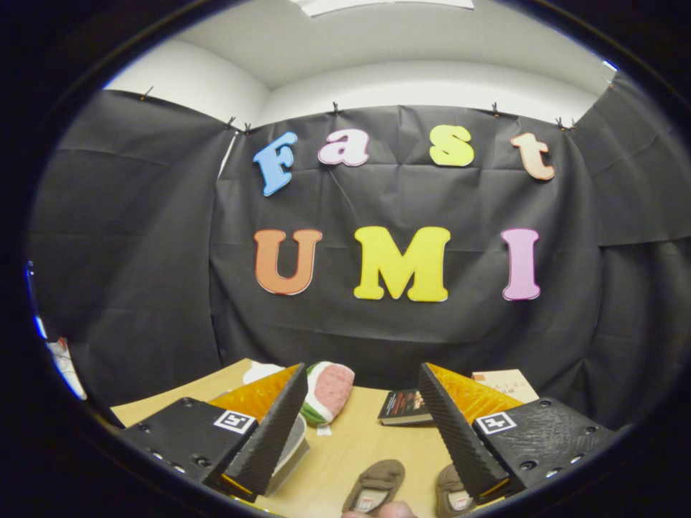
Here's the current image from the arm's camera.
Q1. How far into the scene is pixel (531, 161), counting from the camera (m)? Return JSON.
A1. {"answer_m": 0.662}

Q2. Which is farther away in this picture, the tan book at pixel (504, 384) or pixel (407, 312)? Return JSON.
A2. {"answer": "pixel (407, 312)"}

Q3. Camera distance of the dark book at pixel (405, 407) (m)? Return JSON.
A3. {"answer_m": 0.492}

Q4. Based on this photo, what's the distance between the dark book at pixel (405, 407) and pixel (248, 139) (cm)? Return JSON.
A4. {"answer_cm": 164.3}

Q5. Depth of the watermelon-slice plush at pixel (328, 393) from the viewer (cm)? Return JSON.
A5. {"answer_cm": 52.4}

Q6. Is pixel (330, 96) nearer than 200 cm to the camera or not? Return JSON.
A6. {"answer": true}

